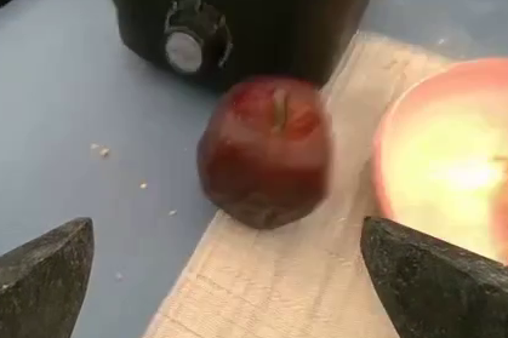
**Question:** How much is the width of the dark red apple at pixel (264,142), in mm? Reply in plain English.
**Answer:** The span of the dark red apple at pixel (264,142) from edge to edge is 54 millimetres.

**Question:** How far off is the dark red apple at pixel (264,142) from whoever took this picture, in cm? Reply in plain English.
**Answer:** The distance between the lens and the dark red apple at pixel (264,142) is 14.9 centimetres.

